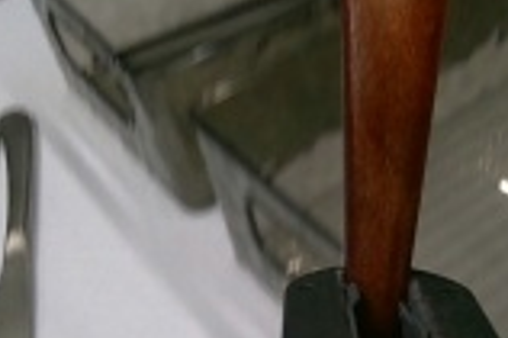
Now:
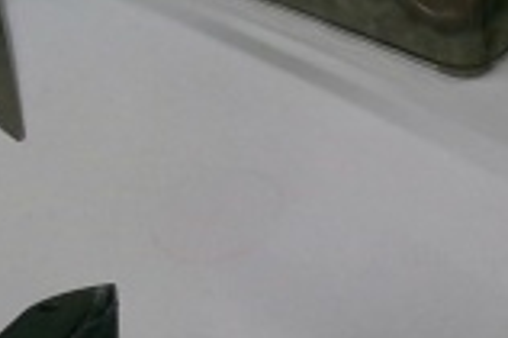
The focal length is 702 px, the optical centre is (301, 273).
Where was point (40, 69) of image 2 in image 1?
out of view
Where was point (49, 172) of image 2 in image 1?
out of view
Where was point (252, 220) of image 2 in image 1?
out of view
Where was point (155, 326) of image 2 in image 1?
out of view
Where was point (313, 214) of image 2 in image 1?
out of view
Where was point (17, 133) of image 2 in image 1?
out of view
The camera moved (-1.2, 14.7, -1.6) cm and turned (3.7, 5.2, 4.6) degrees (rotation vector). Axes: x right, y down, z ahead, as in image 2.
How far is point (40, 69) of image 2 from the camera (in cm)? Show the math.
Match in image 1: out of view, so can't triangulate
Estimated depth ~ 27.8 cm
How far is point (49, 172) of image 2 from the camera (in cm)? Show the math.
Match in image 1: out of view, so can't triangulate
Estimated depth ~ 23.0 cm
